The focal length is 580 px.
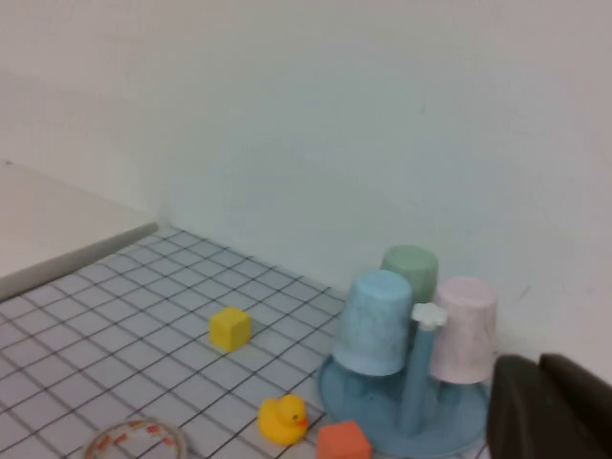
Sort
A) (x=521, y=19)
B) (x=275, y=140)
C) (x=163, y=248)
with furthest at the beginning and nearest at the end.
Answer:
(x=163, y=248), (x=275, y=140), (x=521, y=19)

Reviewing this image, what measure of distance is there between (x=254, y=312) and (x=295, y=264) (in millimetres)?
140

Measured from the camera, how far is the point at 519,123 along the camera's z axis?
0.64m

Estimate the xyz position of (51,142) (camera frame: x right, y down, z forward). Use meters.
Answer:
(-0.499, -0.193, 1.178)

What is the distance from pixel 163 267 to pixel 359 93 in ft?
1.27

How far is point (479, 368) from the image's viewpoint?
56.7 centimetres

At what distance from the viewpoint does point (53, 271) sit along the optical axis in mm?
877

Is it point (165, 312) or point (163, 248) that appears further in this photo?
point (163, 248)

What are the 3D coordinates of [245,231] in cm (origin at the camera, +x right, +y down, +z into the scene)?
(-8.6, -0.8, 93.3)

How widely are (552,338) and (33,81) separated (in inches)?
40.69

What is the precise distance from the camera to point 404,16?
2.210 ft

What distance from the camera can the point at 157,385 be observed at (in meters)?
0.63

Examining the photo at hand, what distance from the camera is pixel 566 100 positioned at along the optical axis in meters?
0.60

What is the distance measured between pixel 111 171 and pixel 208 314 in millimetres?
459

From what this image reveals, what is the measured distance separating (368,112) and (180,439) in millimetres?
447

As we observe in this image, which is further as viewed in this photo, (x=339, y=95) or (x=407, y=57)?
(x=339, y=95)

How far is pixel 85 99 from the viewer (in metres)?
1.07

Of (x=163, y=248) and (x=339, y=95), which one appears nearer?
(x=339, y=95)

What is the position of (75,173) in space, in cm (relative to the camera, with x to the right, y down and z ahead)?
(-44.6, -12.7, 116.2)

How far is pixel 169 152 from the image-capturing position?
980mm

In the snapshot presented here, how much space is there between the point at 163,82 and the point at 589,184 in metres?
0.65

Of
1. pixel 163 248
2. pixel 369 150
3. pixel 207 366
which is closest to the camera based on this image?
pixel 207 366

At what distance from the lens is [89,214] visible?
1051 millimetres
